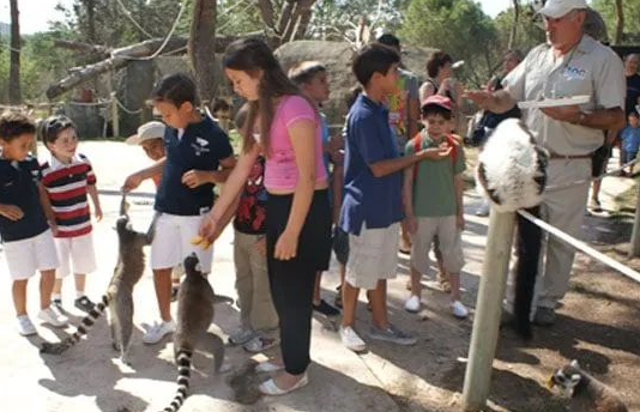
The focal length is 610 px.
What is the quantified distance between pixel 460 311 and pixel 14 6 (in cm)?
2129

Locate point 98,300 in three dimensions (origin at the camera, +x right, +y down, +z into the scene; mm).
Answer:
(-1540, 655, 4198)

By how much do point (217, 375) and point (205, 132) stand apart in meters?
1.31

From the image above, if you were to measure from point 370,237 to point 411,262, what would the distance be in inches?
33.1

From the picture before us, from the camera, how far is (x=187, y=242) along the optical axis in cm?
343

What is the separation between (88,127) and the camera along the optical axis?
17398 mm

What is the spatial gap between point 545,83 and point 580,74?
0.68ft

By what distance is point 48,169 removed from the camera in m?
3.77

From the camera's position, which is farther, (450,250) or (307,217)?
(450,250)

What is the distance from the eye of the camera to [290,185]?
2729mm

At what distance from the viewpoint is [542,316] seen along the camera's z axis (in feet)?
13.0

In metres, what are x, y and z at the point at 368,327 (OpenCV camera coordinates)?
(0.31, 0.77, 3.84)

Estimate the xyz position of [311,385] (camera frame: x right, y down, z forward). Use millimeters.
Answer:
(-46, 913, 3089)

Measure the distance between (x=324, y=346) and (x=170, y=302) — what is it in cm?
102

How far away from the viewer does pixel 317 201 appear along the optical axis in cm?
278

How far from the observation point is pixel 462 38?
986 inches

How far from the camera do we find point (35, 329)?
3613mm

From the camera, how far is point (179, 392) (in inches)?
110

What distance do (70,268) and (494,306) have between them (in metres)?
2.84

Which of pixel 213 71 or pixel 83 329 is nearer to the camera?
pixel 83 329

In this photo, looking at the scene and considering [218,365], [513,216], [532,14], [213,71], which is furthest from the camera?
[213,71]

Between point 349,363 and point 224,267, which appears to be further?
point 224,267

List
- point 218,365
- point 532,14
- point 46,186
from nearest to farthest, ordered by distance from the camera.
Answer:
1. point 218,365
2. point 46,186
3. point 532,14
